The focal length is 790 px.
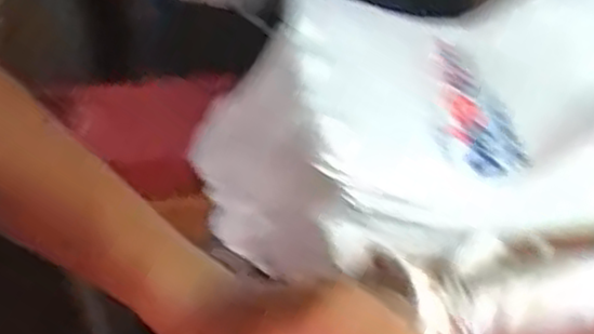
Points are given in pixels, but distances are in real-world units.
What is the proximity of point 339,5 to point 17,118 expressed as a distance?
561mm

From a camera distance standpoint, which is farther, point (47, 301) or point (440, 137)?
point (47, 301)

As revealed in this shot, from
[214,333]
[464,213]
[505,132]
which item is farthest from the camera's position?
[505,132]

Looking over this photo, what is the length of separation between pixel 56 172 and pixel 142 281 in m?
0.075

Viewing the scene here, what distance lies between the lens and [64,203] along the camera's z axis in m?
0.425

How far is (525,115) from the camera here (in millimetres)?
922

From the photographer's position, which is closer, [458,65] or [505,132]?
[505,132]

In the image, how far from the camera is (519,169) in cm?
80.8

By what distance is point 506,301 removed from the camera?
43.4 cm

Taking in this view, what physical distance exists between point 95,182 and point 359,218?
37.9cm

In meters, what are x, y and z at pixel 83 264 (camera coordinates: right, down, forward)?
(-0.112, 0.052, 0.430)

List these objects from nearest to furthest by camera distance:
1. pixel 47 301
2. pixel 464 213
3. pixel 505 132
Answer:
pixel 464 213, pixel 505 132, pixel 47 301

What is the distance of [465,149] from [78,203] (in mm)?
497

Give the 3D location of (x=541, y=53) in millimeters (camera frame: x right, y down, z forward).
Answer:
(289, -135, 918)

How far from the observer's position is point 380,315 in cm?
39.7

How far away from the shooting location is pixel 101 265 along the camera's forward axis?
42.3cm

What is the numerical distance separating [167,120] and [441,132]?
608mm

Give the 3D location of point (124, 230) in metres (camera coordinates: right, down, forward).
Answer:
(-0.088, 0.034, 0.420)

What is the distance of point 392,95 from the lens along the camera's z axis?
2.828ft

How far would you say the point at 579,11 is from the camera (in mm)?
908

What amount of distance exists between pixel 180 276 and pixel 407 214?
0.393 meters

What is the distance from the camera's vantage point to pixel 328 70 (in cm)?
84.7

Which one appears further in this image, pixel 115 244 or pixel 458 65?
pixel 458 65
